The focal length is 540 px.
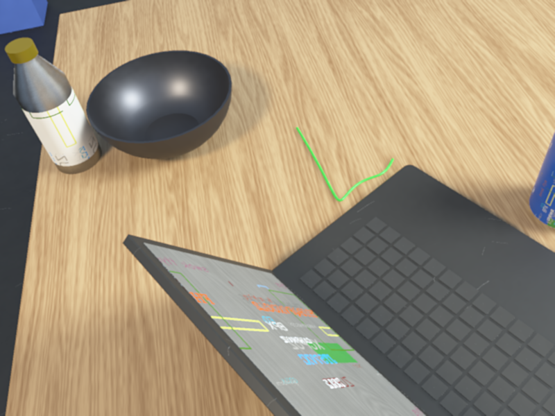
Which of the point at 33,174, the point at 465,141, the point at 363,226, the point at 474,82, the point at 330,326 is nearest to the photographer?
the point at 330,326

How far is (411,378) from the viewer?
1.512 feet

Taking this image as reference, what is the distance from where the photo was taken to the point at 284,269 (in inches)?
21.57

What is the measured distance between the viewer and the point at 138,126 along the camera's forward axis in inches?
28.68

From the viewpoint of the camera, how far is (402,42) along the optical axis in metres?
0.802

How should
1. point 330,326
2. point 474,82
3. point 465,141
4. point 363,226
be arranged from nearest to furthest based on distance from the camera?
1. point 330,326
2. point 363,226
3. point 465,141
4. point 474,82

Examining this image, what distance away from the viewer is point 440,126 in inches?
26.64

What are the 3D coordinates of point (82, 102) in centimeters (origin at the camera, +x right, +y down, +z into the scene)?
(-28.5, -15.5, 78.9)

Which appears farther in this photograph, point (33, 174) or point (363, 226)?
point (33, 174)

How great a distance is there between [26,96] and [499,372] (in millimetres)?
556

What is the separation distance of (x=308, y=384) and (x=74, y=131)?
1.491 feet

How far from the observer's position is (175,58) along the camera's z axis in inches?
28.89

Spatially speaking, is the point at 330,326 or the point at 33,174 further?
the point at 33,174

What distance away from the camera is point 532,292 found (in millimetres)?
502

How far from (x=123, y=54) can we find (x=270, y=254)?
474mm

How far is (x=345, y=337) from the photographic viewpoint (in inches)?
19.39

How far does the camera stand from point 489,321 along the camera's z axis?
48.7 cm

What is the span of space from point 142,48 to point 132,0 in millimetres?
166

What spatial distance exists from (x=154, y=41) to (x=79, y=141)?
289mm

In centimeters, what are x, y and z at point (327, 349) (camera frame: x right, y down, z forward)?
(3.9, 11.2, 42.8)

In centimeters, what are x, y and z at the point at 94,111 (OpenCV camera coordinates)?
(-23.1, -12.2, 67.9)

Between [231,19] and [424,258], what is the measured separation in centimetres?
55.8

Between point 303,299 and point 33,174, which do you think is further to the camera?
point 33,174
